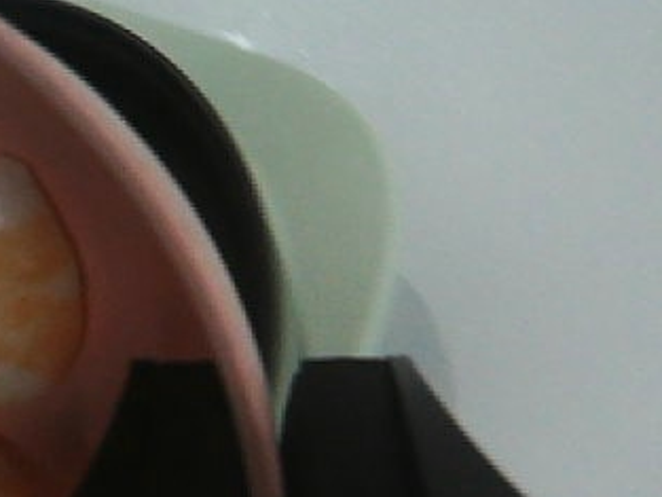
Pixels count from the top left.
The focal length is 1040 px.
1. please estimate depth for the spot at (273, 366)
181 mm
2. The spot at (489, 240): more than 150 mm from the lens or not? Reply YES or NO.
YES
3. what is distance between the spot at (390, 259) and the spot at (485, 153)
42 mm
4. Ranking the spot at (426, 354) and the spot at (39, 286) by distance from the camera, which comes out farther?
the spot at (426, 354)
